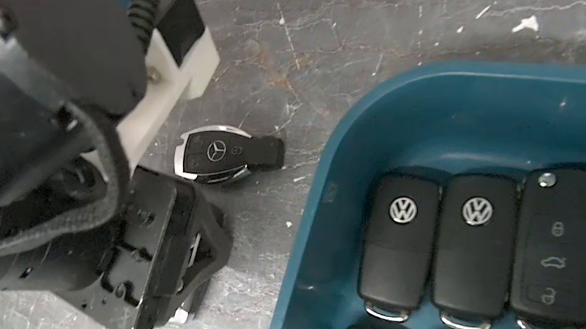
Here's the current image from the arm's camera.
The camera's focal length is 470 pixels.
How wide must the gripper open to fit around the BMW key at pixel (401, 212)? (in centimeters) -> Around 3.2 centimeters.
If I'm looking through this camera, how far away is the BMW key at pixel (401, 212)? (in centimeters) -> Around 23.3 centimeters.
